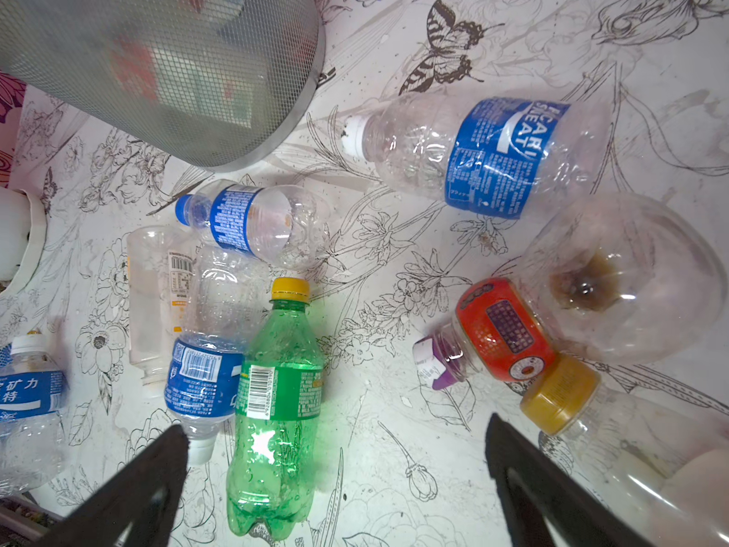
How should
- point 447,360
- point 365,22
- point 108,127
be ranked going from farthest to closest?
point 108,127, point 365,22, point 447,360

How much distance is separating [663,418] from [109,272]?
1.734 ft

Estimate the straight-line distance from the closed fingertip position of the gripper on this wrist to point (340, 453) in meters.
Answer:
0.17

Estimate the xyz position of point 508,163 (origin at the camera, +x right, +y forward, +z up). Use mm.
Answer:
(78, 177, 57)

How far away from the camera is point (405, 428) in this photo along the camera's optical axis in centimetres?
22.9

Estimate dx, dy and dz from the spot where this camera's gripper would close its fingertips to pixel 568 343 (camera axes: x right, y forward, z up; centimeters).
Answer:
(11.4, 7.6, 1.5)

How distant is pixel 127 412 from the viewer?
319mm

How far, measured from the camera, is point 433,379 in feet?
0.66

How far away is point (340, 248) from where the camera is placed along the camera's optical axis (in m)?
0.27

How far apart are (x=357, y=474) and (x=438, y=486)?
0.192 ft

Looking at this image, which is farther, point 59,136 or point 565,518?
point 59,136

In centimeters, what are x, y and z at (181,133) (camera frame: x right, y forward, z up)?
(-15.7, 24.8, 11.2)

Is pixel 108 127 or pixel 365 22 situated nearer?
pixel 365 22

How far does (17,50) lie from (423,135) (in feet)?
0.77

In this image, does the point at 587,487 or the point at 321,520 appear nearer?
the point at 587,487

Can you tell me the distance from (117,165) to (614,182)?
1.774ft

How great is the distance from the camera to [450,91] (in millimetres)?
257

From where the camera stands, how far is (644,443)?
0.19m

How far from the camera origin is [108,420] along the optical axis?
32.7cm

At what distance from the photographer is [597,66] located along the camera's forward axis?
0.23 m

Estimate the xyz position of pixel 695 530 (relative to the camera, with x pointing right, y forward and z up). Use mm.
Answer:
(169, 178, -123)

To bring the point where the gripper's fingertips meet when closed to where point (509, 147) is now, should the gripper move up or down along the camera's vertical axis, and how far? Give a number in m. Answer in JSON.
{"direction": "up", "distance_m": 0.114}

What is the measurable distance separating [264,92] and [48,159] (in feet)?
1.60

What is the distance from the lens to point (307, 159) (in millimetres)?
293

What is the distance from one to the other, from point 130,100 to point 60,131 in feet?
1.43

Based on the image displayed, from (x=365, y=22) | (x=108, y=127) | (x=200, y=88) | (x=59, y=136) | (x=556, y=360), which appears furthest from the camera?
(x=59, y=136)

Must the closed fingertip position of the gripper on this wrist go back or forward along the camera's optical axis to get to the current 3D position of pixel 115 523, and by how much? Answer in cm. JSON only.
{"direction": "back", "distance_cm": 3.3}
